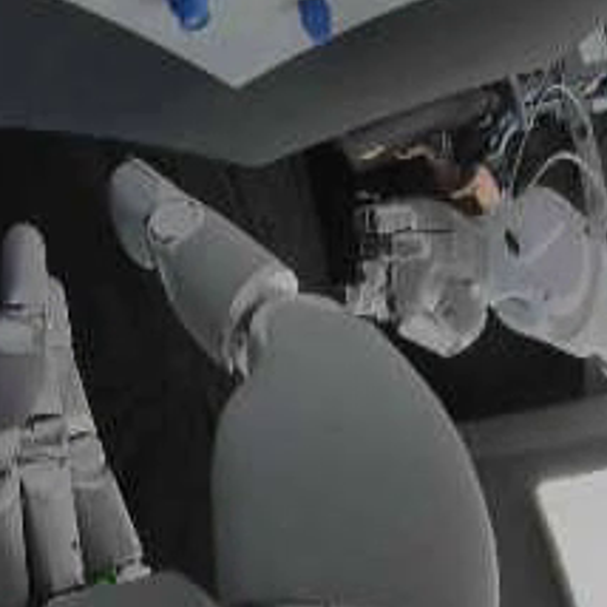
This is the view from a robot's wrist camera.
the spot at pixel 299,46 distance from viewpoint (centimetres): 30.9
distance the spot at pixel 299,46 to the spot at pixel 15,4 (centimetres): 23.1
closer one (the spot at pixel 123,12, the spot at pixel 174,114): spot at pixel 123,12
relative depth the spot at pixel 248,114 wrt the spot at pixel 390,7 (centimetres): 16.9
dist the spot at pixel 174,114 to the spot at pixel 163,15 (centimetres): 17.5
